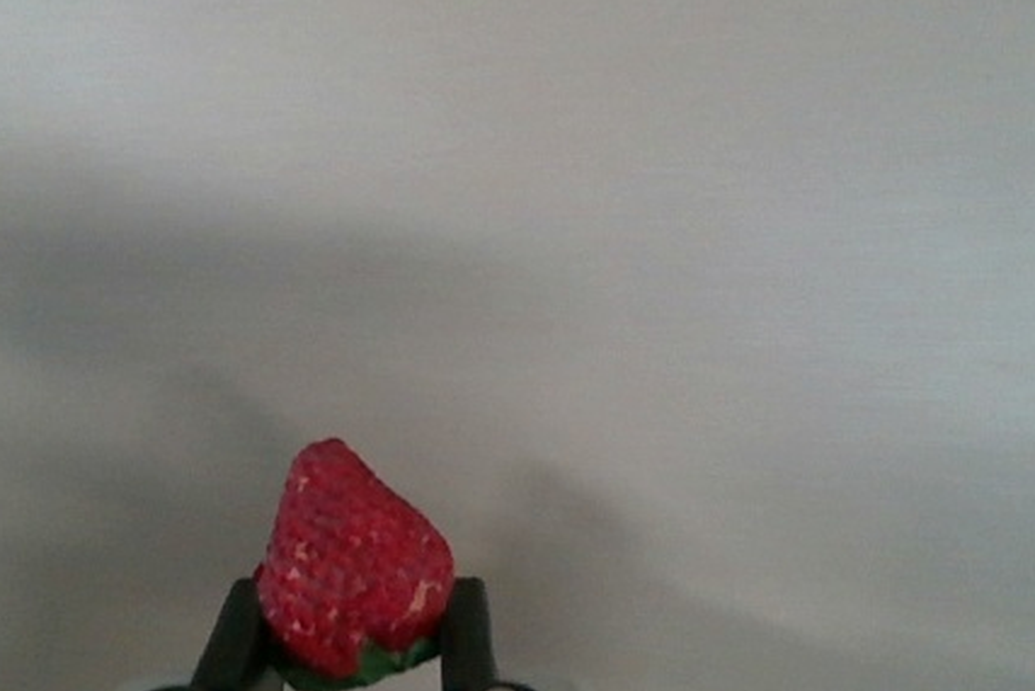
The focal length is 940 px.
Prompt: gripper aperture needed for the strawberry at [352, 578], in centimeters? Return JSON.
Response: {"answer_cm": 2.8}

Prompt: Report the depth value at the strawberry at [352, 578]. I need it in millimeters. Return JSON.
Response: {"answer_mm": 135}

